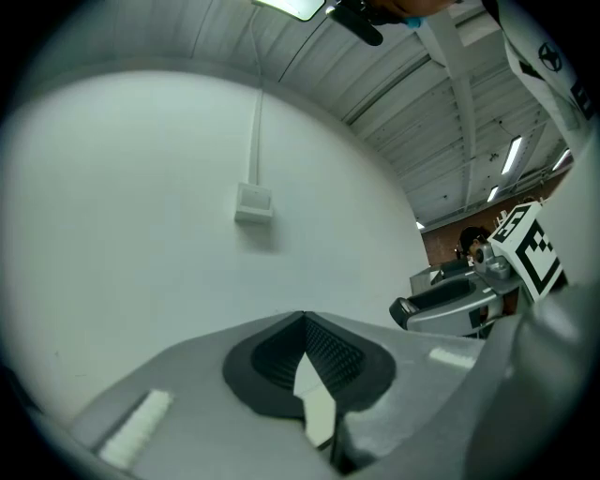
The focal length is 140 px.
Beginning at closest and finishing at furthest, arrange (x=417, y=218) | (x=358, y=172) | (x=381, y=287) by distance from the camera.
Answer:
(x=381, y=287) < (x=358, y=172) < (x=417, y=218)

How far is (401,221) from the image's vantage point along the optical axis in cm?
107.4

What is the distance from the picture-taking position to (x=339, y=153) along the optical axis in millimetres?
761

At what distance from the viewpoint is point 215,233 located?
0.276m

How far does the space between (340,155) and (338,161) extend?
9.5cm

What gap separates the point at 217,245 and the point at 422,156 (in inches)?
105.96

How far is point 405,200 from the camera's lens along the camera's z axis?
4.930ft

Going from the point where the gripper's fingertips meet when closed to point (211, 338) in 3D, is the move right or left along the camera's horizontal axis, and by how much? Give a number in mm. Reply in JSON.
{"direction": "left", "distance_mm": 54}

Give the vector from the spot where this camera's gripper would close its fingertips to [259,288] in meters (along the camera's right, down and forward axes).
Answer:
(-0.103, 0.049, 0.187)

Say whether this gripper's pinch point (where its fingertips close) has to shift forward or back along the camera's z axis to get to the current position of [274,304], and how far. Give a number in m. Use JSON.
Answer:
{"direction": "forward", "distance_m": 0.194}

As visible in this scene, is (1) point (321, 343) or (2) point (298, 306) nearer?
(1) point (321, 343)

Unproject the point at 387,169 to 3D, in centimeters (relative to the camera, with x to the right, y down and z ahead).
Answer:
(103.9, -89.0, 147.1)

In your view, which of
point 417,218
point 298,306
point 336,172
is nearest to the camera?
point 298,306

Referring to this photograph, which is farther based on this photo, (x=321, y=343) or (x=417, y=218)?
(x=417, y=218)

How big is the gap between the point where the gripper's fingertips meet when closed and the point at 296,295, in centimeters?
24.7

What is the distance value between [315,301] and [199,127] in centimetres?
62.6

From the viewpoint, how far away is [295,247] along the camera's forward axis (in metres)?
0.382

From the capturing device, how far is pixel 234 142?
0.367 meters

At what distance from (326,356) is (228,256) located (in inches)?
10.71

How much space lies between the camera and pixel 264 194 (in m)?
0.324

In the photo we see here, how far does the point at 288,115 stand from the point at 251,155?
1.489ft

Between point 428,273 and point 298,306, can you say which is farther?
point 428,273

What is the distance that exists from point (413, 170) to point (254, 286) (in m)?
2.820

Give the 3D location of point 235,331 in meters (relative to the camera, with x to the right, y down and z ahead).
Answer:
(-0.037, 0.050, 0.067)

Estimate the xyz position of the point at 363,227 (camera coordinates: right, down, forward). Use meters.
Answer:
(0.281, -0.067, 0.625)

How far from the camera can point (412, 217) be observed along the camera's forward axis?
4.634ft

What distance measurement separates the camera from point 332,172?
0.626 m
